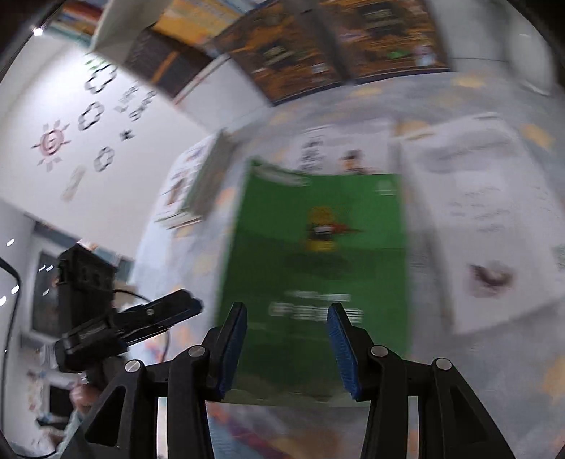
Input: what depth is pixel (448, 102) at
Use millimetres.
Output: 208 millimetres
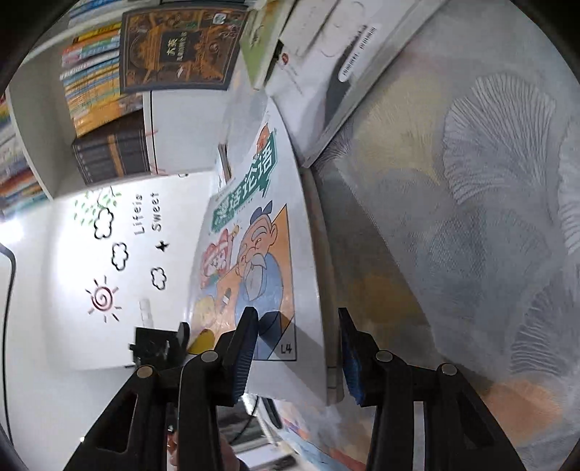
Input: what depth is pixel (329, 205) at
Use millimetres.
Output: 123 millimetres
